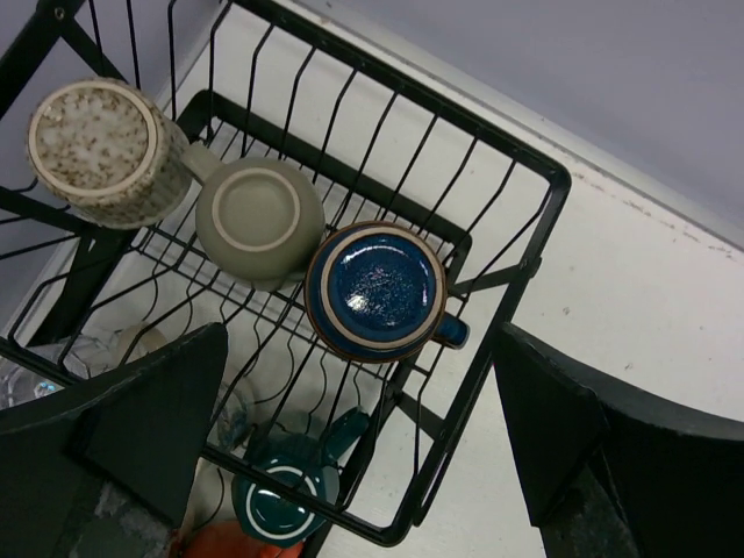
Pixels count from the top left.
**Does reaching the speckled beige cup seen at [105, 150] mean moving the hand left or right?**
It's left for the speckled beige cup seen at [105, 150].

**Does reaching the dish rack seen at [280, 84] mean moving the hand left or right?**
It's left for the dish rack seen at [280, 84].

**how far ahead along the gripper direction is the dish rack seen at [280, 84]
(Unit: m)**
Close to 0.395m.

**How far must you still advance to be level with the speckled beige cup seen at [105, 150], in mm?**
Estimated 114mm.

